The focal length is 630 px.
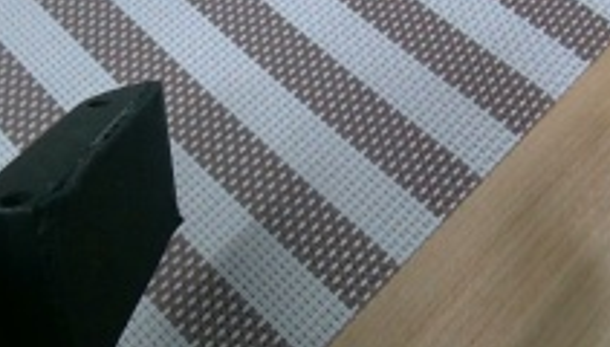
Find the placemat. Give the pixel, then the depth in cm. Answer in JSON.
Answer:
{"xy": [232, 39], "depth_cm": 13.3}

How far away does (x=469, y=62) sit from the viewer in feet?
0.409

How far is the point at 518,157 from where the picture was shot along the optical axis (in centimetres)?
11.7

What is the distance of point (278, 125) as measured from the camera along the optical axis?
12.4 centimetres

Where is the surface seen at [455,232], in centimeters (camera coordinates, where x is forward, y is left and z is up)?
(11.3, -2.8, -1.1)

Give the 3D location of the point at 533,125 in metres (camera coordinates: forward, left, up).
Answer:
(0.119, -0.045, 0.009)

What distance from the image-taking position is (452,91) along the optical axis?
123 millimetres

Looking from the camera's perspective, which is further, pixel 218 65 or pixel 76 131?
pixel 218 65

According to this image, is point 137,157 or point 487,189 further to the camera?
point 487,189

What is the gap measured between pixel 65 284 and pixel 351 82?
0.071m

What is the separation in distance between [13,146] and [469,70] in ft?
0.302

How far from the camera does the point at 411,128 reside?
12.1cm

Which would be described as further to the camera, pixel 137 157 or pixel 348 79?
pixel 348 79

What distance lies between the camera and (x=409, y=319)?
0.356ft

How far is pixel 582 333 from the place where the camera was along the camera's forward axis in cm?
10.4

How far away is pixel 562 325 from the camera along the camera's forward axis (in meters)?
0.105
